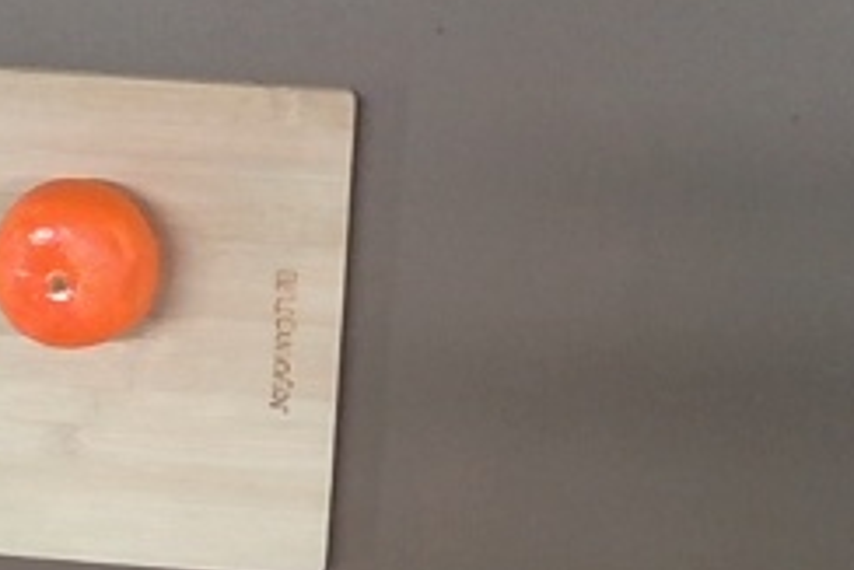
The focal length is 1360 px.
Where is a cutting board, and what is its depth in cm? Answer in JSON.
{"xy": [159, 449], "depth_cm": 65.8}
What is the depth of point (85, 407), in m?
0.654
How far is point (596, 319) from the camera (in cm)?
64.6
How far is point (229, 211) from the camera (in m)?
0.628
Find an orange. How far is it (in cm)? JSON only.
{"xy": [75, 267], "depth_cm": 57.7}
